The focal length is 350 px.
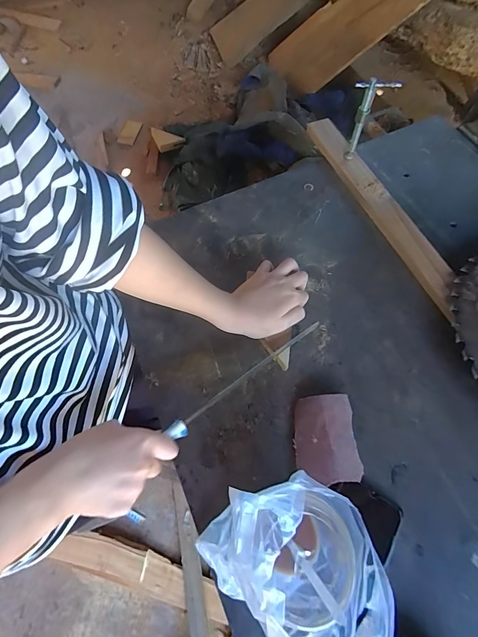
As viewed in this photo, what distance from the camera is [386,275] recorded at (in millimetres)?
535

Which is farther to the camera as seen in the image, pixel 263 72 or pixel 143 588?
pixel 263 72

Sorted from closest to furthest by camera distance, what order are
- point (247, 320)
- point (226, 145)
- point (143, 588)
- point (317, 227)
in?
point (247, 320) → point (317, 227) → point (143, 588) → point (226, 145)

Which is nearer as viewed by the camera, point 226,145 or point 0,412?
point 0,412

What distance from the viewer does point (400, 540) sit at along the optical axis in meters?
0.437

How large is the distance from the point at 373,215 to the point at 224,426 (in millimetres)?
402

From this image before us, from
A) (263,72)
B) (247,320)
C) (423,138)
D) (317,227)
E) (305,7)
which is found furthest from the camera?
(305,7)

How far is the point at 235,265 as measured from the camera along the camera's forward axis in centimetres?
54.0

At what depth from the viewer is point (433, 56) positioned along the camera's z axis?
1.342m

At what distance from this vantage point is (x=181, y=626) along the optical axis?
39.46 inches

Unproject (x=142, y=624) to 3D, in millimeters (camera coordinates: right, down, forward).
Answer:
(-257, 777, 1013)

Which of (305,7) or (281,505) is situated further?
(305,7)

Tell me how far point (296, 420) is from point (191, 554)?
0.787 m

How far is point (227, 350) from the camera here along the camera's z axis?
1.630ft

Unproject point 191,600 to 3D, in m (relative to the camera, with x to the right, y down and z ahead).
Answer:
(-0.127, 0.707, 1.001)

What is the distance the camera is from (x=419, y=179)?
60.5cm

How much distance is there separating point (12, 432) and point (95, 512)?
0.338 feet

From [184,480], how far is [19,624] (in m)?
0.979

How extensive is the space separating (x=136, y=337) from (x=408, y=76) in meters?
1.816

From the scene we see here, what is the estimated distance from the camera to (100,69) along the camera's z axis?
5.539ft

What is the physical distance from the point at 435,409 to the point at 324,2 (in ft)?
6.600

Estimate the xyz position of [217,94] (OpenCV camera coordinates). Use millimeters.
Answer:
(-106, -1102, 1548)

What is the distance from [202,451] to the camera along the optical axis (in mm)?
455
